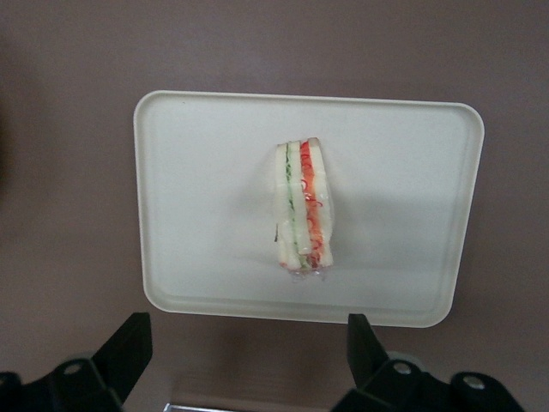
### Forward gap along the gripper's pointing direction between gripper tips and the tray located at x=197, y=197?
Roughly 23.7 cm ahead of the tips.

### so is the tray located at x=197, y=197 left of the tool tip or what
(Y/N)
Y

